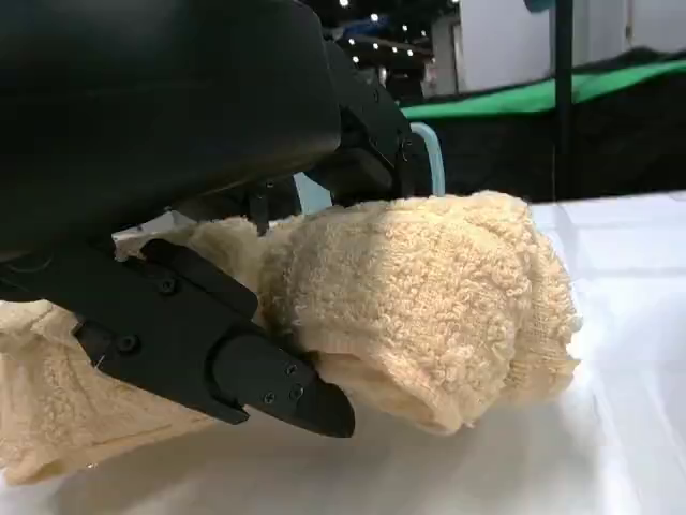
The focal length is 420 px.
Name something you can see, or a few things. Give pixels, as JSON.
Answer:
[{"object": "towel", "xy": [429, 300]}]

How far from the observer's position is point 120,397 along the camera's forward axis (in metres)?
0.105

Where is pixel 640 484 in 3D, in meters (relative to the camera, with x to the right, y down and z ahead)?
(0.073, 0.056, 0.104)

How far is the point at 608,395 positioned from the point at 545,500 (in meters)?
0.050

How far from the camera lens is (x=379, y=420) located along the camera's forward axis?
0.481ft

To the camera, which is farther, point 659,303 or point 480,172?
point 480,172

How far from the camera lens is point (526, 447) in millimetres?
122

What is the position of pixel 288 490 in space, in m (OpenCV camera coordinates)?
(-0.017, 0.068, 0.122)

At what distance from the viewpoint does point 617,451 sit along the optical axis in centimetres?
11.4

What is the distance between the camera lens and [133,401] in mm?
105

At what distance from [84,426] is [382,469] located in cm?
8.2

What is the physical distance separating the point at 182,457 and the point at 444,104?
753mm

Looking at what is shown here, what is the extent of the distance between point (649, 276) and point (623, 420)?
0.392 feet

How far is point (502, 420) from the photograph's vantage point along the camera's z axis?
13.5cm

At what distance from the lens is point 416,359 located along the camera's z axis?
0.312 feet

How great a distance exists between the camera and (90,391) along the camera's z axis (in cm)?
10.5

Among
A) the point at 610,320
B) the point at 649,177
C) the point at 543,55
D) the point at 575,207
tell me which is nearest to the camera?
the point at 610,320

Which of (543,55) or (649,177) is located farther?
(543,55)
